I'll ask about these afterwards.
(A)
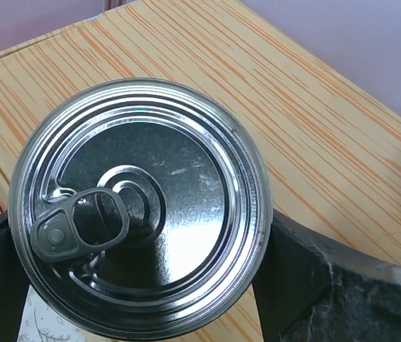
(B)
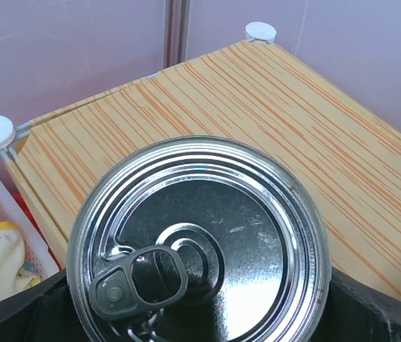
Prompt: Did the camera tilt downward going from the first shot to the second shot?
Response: No.

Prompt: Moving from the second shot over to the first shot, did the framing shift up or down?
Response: Down.

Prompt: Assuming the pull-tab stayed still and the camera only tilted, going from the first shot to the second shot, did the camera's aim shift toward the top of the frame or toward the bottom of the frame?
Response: Toward the top of the frame.

